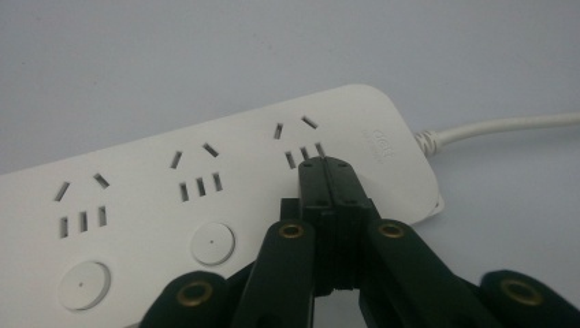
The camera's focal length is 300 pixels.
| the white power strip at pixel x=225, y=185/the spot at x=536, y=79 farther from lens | the spot at x=536, y=79 |
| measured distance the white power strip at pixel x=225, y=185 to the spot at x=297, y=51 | 11.6 centimetres |
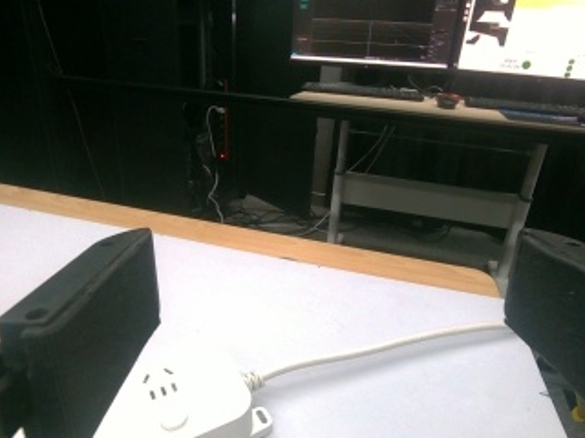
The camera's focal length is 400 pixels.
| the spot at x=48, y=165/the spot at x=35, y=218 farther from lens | the spot at x=48, y=165 |
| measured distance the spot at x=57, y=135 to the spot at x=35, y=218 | 110.2 centimetres |
